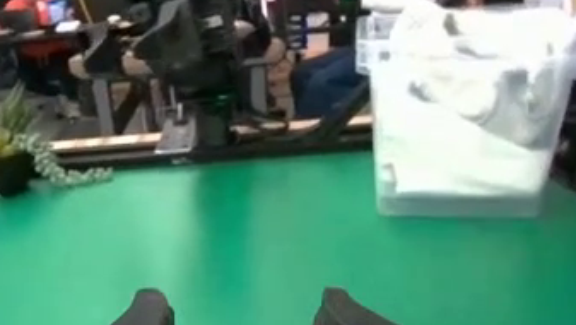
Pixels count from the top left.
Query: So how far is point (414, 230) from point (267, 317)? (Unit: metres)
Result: approximately 0.201 m
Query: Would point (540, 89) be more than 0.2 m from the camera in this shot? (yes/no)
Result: yes
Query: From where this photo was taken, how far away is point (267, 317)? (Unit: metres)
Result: approximately 0.407 m
